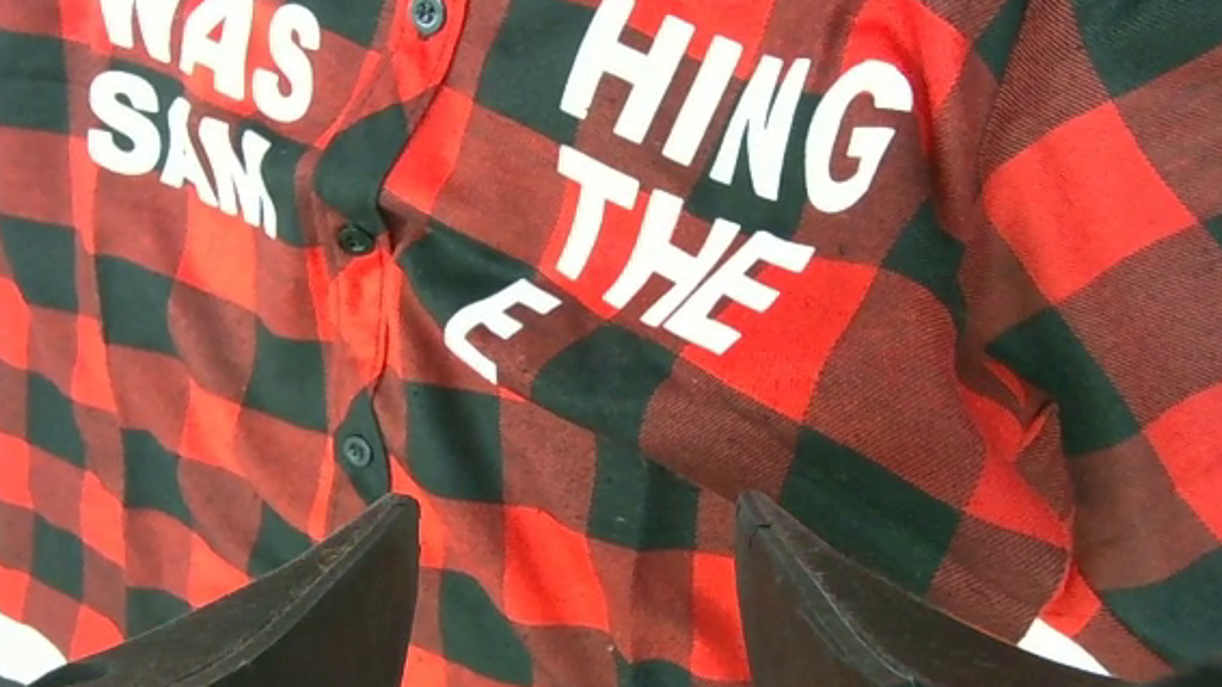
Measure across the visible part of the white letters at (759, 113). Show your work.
Actual size ≈ 3.0 cm
Endpoints: (747, 168), (773, 57)
Apparent size = sqrt((773 - 747)^2 + (168 - 57)^2) = 114 px
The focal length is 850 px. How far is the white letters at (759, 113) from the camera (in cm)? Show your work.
Depth = focal length * actual size / apparent size = 850 * 3.0 / 114 = 22.4 cm
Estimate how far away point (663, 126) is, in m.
0.243
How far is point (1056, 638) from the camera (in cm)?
23.4
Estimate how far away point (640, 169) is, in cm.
24.8
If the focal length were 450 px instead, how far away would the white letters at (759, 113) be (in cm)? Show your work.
Depth = focal length * actual size / apparent size = 450 * 3.0 / 114 = 11.8 cm
